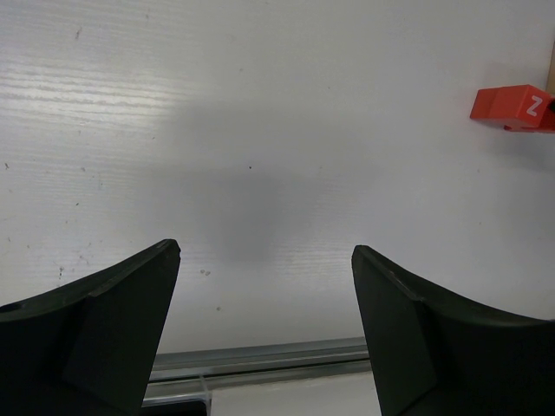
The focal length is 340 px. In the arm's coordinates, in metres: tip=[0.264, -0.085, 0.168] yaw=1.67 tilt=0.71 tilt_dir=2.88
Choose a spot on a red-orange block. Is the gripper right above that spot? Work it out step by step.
Red-orange block: pixel (517, 106)
Going straight down, the gripper lands at: (219, 192)
Offset right in the image ≈ 0.258 m
Offset up in the image ≈ 0.075 m
Image right, in the arm's axes = (cos(yaw), sin(yaw)) = (cos(1.67), sin(1.67)) = (-0.099, 0.995)
Image up, in the arm's axes = (-sin(yaw), cos(yaw)) = (-0.995, -0.099)
Move = offset right · image right + offset up · image up = 0.258 · (-0.099, 0.995) + 0.075 · (-0.995, -0.099) = (-0.100, 0.249) m
Target = tip + move = (0.264, -0.085) + (-0.100, 0.249) = (0.164, 0.164) m
Length of the move = √((-0.100)² + 0.249²) = 0.268 m
Lined up (within 0.02 m)? 0.268 ≥ 0.02, so no
